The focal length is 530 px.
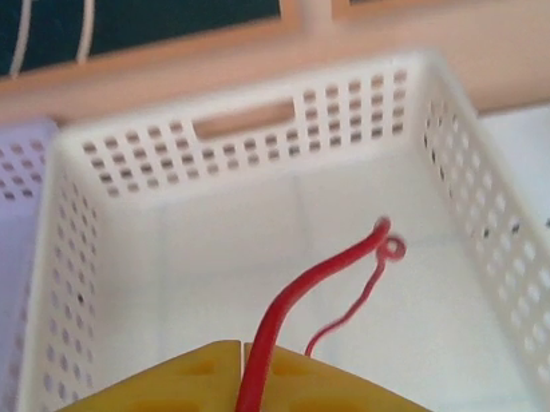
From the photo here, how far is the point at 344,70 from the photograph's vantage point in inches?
13.16

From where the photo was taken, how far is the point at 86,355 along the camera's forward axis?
0.30 meters

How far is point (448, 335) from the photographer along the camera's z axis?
310 mm

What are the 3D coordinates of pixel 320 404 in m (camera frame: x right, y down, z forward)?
(0.006, 0.027, 0.074)

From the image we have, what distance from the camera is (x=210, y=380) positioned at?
7.7 centimetres

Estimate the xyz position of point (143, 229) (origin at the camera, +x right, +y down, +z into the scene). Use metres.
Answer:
(-0.094, 0.017, 0.375)

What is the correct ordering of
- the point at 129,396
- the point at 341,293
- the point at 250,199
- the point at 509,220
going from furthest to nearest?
the point at 250,199
the point at 341,293
the point at 509,220
the point at 129,396

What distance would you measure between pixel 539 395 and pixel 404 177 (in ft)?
0.51

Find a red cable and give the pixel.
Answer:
(287, 301)

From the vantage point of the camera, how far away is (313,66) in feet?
1.17

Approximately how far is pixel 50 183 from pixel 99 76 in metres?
0.08

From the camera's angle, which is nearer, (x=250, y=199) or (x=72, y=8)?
(x=72, y=8)

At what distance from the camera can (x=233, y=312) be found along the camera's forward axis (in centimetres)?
33.2

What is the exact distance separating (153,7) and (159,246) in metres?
0.16

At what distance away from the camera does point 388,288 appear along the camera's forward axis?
1.085 ft

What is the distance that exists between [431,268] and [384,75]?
0.12m

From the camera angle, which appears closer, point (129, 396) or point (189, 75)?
point (129, 396)

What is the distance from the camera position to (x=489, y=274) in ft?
1.03
